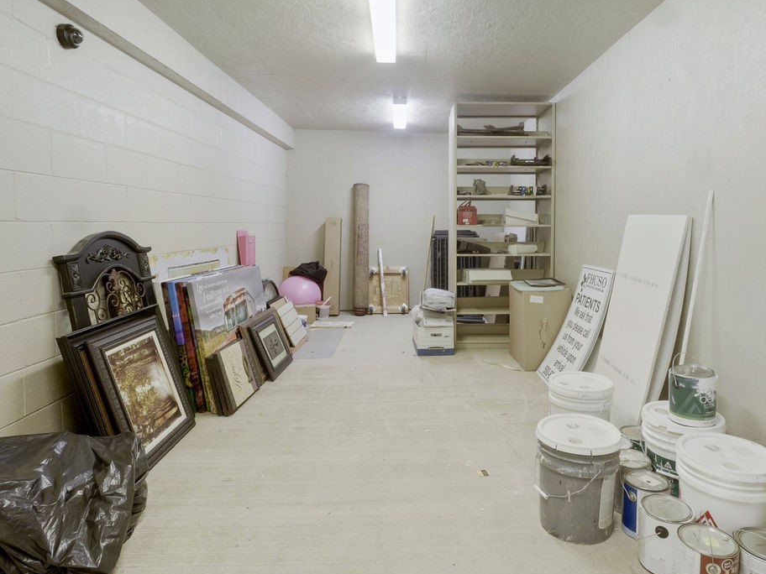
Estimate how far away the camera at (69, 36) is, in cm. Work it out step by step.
Endpoints: (56, 35), (84, 35)
Real size ≈ 13.0 cm
Apparent size = 84 − 56 = 28 px
Focal length ≈ 450 px
Depth = focal length × real size ÷ apparent size = 450 × 13.0 ÷ 28 = 208.9 cm
